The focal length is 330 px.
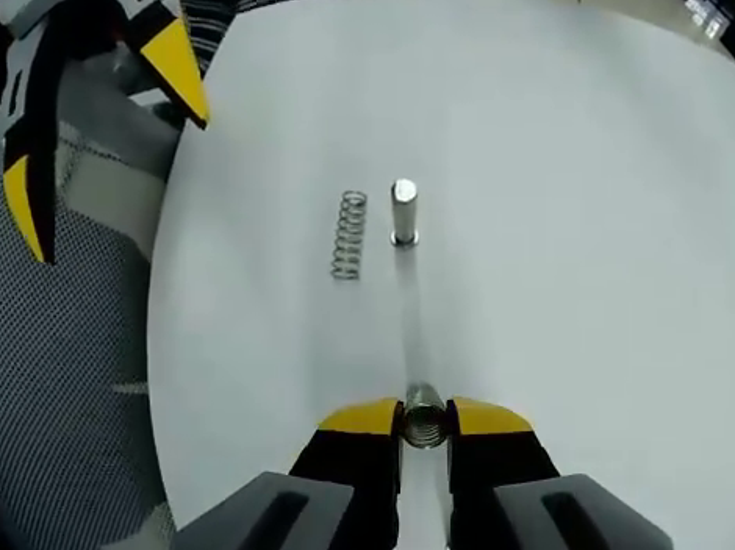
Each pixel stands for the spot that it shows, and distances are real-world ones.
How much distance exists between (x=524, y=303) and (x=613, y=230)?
0.296 feet

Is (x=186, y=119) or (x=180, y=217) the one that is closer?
(x=180, y=217)

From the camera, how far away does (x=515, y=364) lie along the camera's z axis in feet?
0.541

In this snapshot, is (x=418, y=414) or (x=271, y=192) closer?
(x=418, y=414)

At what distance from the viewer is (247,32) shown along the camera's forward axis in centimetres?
28.7

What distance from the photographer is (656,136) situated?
197 millimetres

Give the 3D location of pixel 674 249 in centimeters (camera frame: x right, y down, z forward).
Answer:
(22.8, -1.6, 16.8)

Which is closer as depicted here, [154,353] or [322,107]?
[154,353]

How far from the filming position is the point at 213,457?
0.167m

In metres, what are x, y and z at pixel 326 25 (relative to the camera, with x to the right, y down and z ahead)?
(-0.053, -0.255, 0.271)

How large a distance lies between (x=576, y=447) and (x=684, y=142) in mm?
305

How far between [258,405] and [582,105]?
1.088ft

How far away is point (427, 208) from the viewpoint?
0.198m

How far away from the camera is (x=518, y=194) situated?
0.636 ft

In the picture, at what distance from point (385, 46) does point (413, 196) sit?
0.206m

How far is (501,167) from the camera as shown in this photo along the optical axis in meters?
0.201

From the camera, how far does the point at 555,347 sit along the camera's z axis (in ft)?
0.538

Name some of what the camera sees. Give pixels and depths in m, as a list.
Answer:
- spring [424,424]: 0.113 m
